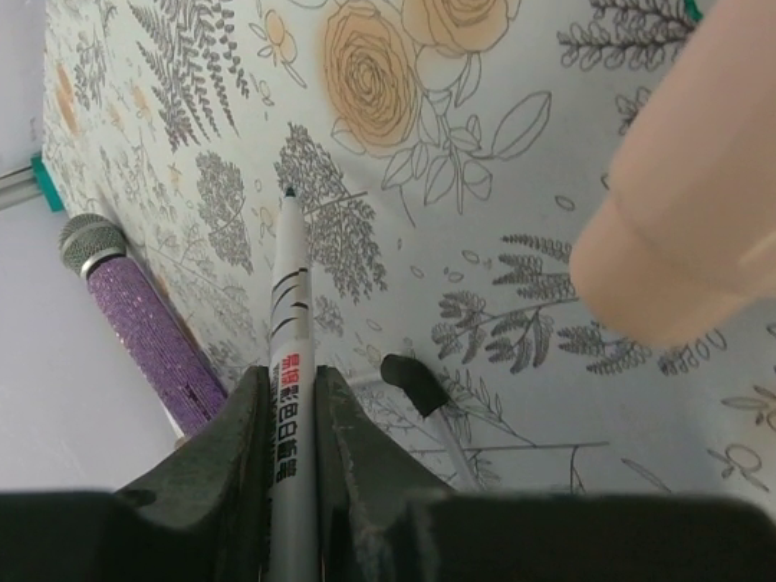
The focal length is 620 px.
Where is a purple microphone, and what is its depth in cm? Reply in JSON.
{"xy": [144, 324], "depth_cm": 44.4}
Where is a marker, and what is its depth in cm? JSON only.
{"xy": [295, 295], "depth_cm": 14.8}
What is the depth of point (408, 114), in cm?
15.5
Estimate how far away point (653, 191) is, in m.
0.081
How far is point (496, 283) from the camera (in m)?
0.155
